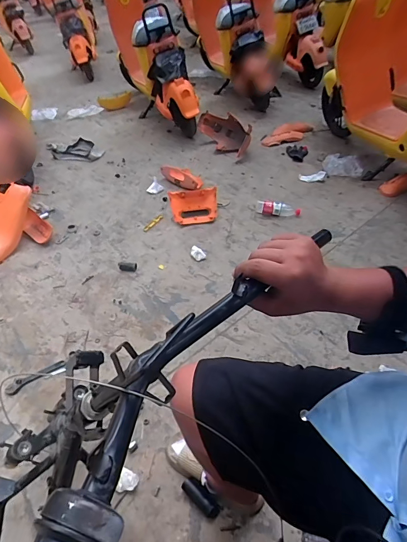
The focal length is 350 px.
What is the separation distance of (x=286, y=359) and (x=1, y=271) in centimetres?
128.9

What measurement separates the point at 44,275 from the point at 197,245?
69.5 centimetres

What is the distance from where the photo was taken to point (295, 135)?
8.188 ft

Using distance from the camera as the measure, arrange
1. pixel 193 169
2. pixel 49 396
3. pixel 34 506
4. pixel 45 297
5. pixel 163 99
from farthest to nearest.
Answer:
1. pixel 163 99
2. pixel 193 169
3. pixel 45 297
4. pixel 49 396
5. pixel 34 506

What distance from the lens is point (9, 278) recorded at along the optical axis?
1.57 metres

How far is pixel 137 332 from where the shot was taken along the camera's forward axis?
4.259ft

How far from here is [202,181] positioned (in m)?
2.07

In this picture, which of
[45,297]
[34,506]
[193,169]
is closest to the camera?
[34,506]

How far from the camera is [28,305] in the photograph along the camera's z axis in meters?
1.44

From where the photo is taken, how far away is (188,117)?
94.09 inches

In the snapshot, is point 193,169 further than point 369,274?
Yes

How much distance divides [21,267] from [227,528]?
132.7 centimetres

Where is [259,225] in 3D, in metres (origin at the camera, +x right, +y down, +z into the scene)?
(0.277, -0.227, 1.752)

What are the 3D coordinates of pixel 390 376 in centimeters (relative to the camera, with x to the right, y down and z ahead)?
(28.2, 15.9, 53.5)

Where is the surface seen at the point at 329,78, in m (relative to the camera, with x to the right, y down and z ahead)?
(0.816, -1.245, 2.291)

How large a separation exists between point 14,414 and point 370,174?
2.06m

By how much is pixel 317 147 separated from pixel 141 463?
6.928ft

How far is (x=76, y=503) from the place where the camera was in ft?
0.73

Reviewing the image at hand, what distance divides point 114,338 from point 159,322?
17.5 centimetres

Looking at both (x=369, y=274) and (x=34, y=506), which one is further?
(x=34, y=506)

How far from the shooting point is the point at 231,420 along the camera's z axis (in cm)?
51.6

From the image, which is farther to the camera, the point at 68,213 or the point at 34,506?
the point at 68,213

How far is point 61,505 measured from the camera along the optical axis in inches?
8.78
